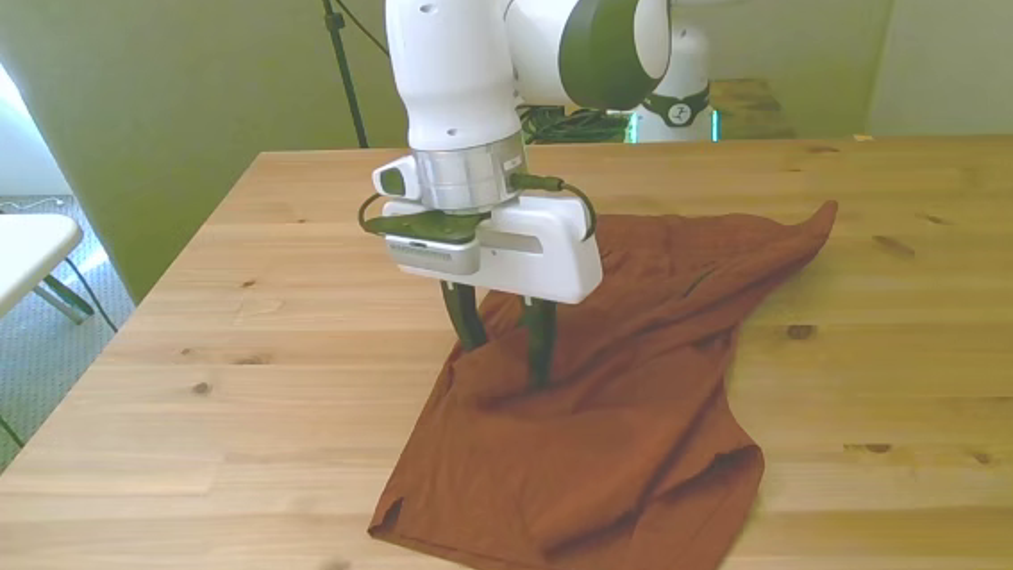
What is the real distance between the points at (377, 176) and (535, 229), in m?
0.149
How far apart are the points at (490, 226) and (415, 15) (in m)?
0.165
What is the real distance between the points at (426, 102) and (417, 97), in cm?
0.8
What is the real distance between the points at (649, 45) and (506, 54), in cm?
10.4
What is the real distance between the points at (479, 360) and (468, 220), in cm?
16.2
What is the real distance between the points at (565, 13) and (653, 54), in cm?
7.1
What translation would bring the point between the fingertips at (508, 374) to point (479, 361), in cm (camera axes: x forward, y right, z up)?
1.4, -2.7, 0.8
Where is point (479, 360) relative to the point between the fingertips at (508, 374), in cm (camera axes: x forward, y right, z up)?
1.4, -2.7, 0.9
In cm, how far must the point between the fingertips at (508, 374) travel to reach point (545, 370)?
4.2
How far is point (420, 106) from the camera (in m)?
0.506
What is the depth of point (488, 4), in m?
0.495
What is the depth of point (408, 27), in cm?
48.5
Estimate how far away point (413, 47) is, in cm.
48.8
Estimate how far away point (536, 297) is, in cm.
55.4
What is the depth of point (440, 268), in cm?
59.6
